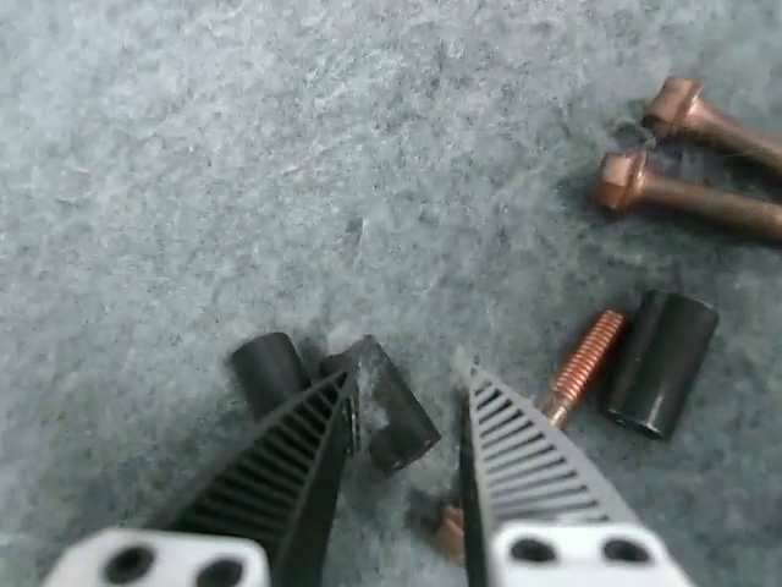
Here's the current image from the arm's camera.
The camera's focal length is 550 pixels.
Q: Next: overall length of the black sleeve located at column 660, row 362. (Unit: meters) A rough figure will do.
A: around 0.03 meters
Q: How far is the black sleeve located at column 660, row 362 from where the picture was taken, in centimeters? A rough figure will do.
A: around 13 centimeters
